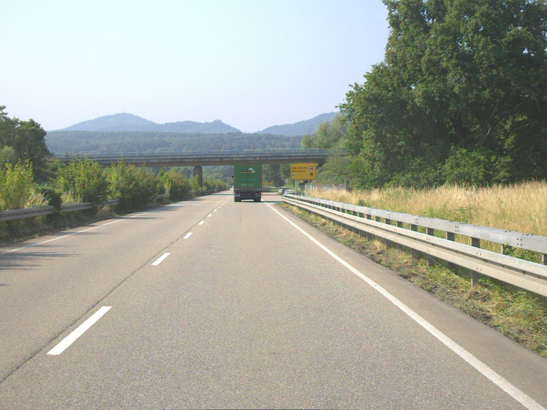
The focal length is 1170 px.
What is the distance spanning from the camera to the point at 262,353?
10889 millimetres

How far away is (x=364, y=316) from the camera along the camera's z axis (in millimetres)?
13946

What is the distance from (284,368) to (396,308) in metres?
5.17

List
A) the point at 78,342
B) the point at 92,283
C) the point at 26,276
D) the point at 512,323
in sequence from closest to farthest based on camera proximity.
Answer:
the point at 78,342 → the point at 512,323 → the point at 92,283 → the point at 26,276

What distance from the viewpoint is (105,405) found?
830 centimetres

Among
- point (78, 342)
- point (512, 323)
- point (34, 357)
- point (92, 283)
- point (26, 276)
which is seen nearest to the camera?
point (34, 357)

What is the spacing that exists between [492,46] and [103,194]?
3403 cm

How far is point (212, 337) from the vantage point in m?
11.9

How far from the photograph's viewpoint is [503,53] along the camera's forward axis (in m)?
77.3

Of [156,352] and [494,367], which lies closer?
[494,367]

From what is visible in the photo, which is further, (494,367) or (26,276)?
(26,276)

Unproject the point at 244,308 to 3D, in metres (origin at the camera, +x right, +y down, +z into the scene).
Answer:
(-0.36, 1.31, 14.92)

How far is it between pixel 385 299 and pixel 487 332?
12.0 feet

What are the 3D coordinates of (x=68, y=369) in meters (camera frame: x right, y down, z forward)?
(-1.71, 1.37, 9.78)

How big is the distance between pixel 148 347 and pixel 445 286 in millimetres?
8796

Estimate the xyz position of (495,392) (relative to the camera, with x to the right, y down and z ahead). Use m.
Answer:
(1.68, 1.41, 8.93)

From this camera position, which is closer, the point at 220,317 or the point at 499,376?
the point at 499,376

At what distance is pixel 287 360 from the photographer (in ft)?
34.0

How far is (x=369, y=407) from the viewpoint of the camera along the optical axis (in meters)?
8.23

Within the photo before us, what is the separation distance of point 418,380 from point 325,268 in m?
12.7

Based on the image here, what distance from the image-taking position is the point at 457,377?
9544mm

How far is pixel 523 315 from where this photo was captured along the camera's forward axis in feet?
44.5

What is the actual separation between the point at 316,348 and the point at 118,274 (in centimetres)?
957
